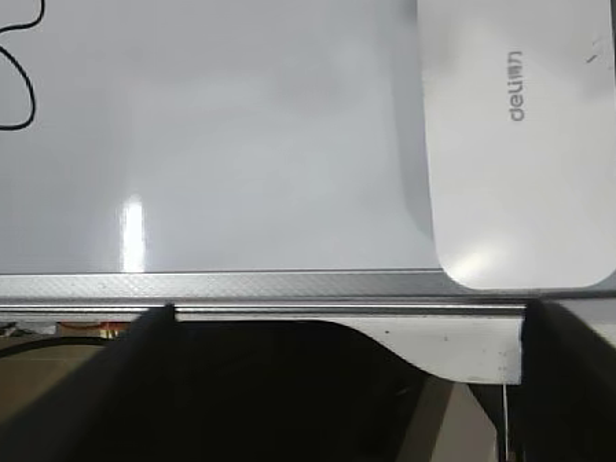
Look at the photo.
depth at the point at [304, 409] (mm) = 289
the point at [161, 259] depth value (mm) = 296
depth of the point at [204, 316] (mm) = 288
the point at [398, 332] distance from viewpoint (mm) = 274
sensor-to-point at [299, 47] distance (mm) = 271
